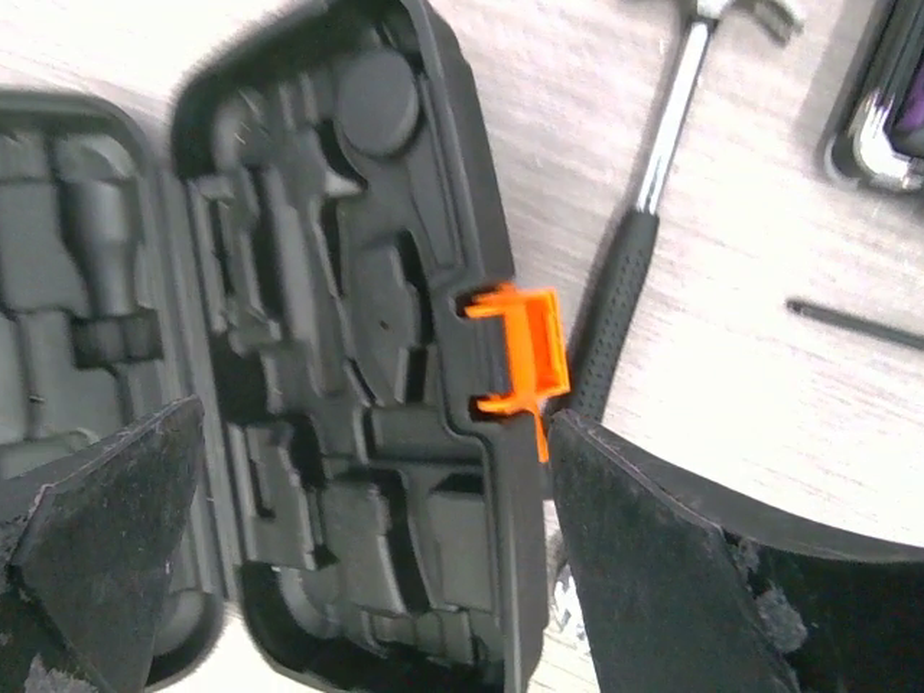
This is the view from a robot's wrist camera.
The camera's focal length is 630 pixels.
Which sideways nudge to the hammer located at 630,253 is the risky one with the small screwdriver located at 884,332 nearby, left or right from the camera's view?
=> Right
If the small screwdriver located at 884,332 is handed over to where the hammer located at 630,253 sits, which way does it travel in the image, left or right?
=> Left
